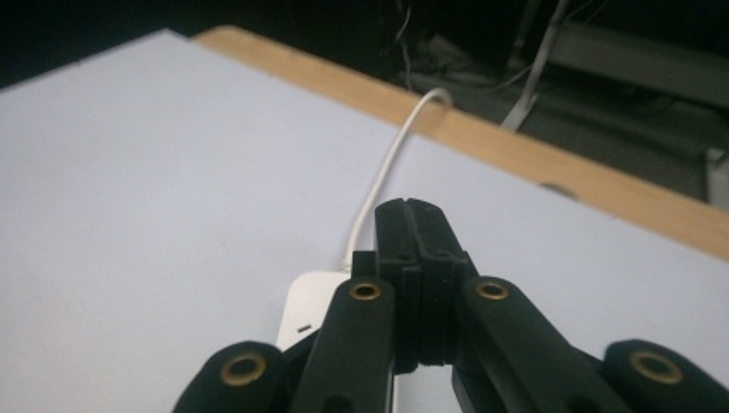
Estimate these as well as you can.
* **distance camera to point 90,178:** 12.9 in.
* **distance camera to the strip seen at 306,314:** 8.8 in.
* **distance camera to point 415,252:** 3.2 in.
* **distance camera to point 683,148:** 61.8 in.
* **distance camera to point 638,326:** 10.2 in.
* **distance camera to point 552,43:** 59.7 in.
